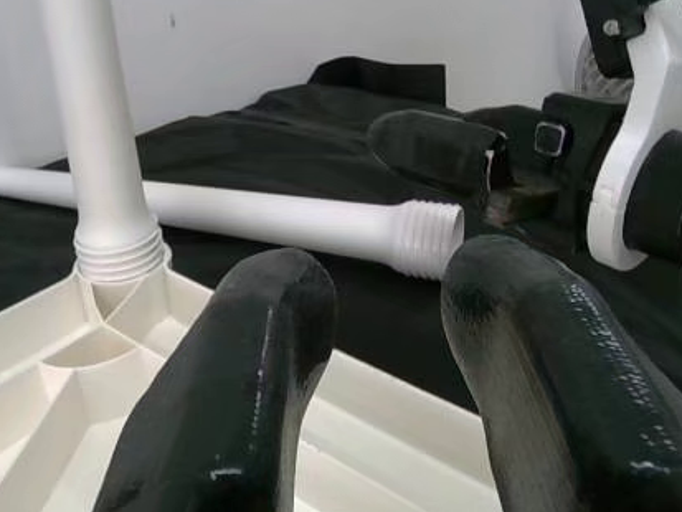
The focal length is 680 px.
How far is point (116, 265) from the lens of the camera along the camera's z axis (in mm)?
348

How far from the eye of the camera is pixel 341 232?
41.1cm

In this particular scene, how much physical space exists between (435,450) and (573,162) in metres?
0.123

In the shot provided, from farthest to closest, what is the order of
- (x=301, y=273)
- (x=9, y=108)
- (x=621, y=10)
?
(x=9, y=108)
(x=621, y=10)
(x=301, y=273)

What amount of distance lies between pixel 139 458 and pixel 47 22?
0.290 metres

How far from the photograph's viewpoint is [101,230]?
343 mm

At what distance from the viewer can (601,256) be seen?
0.250 metres

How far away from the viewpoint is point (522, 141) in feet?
0.873

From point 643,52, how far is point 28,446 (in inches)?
10.82

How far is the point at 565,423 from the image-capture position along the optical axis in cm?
6.3

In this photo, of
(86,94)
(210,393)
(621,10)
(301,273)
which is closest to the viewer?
(210,393)

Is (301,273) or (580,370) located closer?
(580,370)

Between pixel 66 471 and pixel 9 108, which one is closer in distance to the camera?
pixel 66 471

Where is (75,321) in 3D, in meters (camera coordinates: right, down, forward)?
(-0.134, 0.033, 0.337)

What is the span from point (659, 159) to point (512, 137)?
5.7cm

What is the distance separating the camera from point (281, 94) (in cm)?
70.9

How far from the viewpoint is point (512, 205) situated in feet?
0.853

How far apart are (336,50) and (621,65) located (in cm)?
59.0

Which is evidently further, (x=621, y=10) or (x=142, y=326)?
(x=142, y=326)

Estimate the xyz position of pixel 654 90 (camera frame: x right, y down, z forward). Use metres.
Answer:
(0.109, -0.058, 0.231)

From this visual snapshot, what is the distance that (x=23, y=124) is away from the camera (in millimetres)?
534

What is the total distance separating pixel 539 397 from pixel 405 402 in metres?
0.218

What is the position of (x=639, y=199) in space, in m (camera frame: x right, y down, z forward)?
(0.104, -0.020, 0.235)
